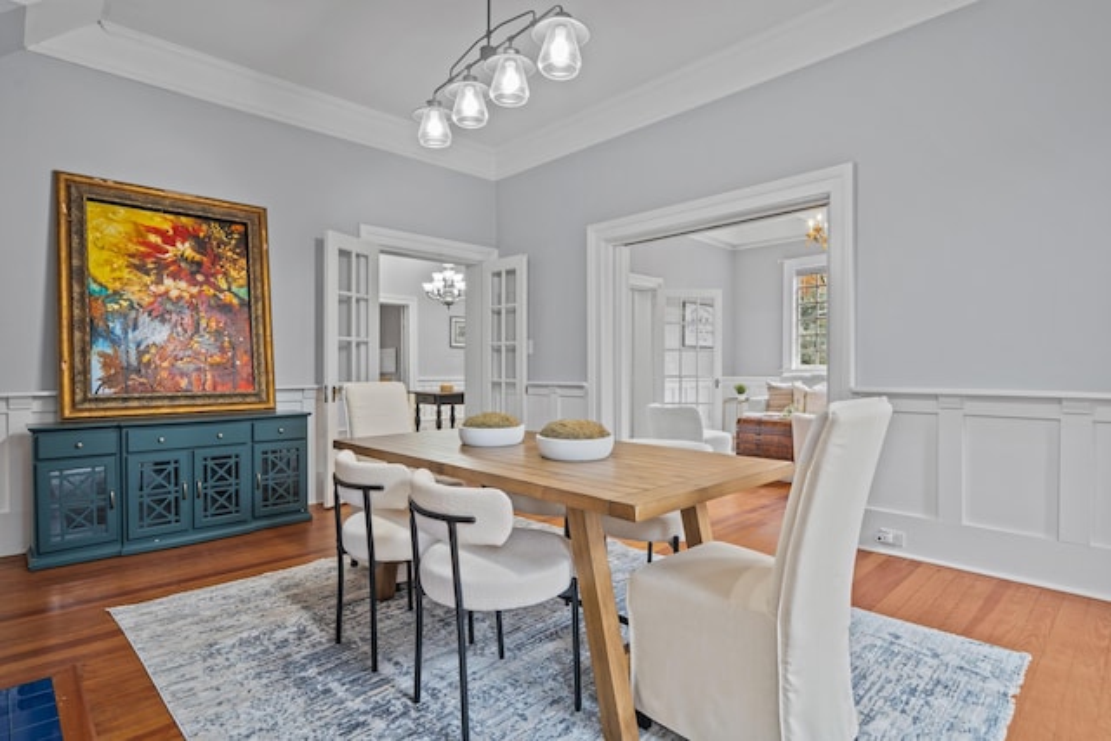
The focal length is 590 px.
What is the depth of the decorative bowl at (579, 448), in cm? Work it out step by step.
Edges: (537, 448), (613, 449)
Physical size ≈ 26.9 cm
Apparent size = √((613 − 537)² + (449 − 448)²) = 76 px
Depth = focal length × physical size / apparent size = 590 × 26.9 / 76 = 208.8 cm
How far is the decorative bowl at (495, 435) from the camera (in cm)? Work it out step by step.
Edges: (460, 438), (524, 435)
Physical size ≈ 27.0 cm
Apparent size = √((524 − 460)² + (438 − 435)²) = 64 px
Depth = focal length × physical size / apparent size = 590 × 27.0 / 64 = 248.9 cm
